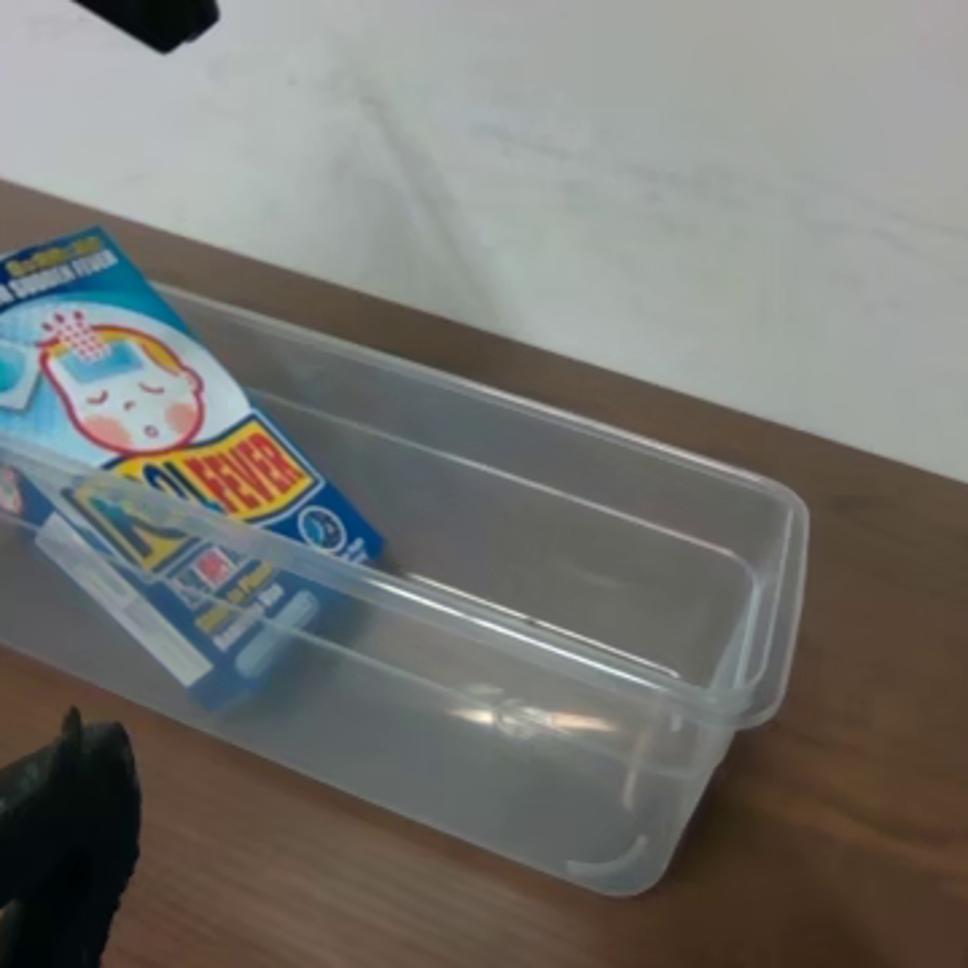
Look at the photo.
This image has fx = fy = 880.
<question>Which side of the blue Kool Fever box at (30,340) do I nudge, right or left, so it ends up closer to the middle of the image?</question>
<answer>Left.</answer>
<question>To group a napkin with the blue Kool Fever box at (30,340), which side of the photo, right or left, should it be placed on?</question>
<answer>Left.</answer>
